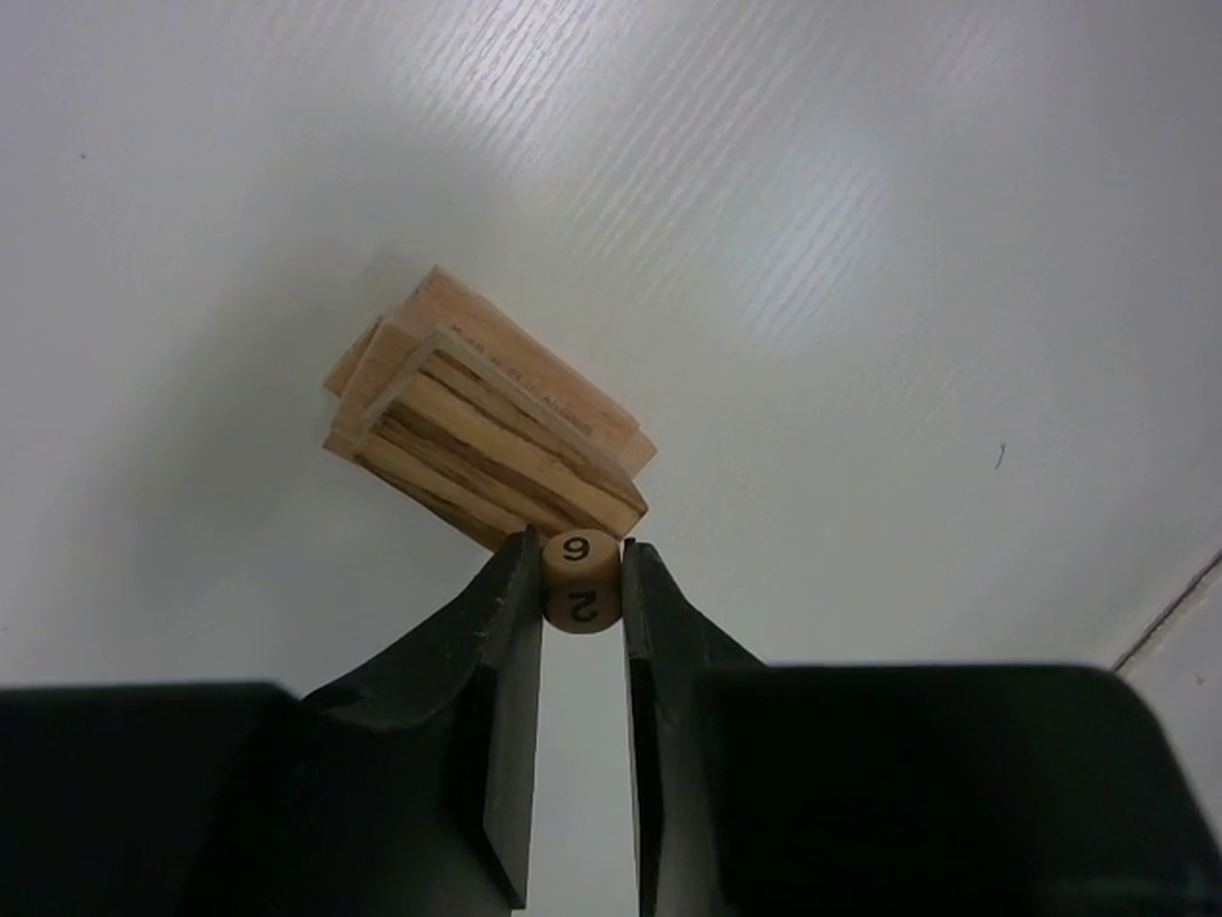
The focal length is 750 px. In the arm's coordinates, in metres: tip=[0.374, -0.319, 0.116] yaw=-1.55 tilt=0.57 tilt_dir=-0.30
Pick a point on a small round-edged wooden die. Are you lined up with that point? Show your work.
Small round-edged wooden die: at (579, 579)
Going straight down, the gripper lands at: (584, 552)
Gap right in the picture ≈ -0.002 m
Gap up in the picture ≈ 0.000 m
Picture right, in the arm's axes = (cos(yaw), sin(yaw)) = (cos(-1.55), sin(-1.55)) = (0.021, -1.000)
Picture up, in the arm's axes = (-sin(yaw), cos(yaw)) = (1.000, 0.021)
Move = gap right * picture right + gap up * picture up = -0.002 * (0.021, -1.000) + 0.000 * (1.000, 0.021) = (0.000, 0.002) m
Target = tip + move = (0.374, -0.319) + (0.000, 0.002) = (0.374, -0.317) m
Distance to move = sqrt(0.000^2 + 0.002^2) = 0.002 m
Lined up (within 0.02 m)? 0.002 < 0.02, so yes
